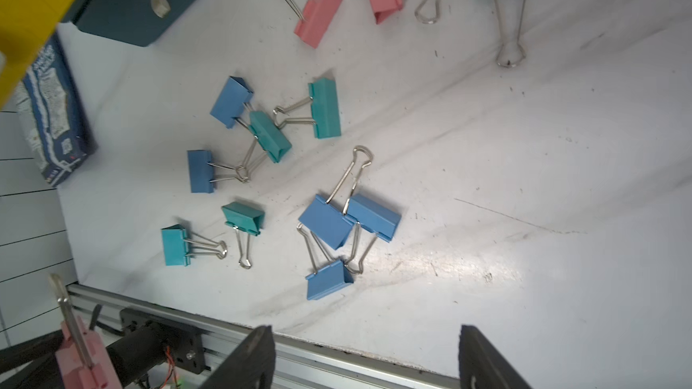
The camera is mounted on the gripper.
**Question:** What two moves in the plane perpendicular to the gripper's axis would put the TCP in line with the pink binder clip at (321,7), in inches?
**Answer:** 1.7 inches left, then 4.6 inches up

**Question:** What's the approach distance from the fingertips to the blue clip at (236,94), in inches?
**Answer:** Around 9.5 inches

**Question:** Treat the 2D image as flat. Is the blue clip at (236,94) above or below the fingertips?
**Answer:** Above

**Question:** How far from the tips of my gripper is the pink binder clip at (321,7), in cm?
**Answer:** Around 25.5 centimetres

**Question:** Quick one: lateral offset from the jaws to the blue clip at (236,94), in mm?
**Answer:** 145 millimetres left

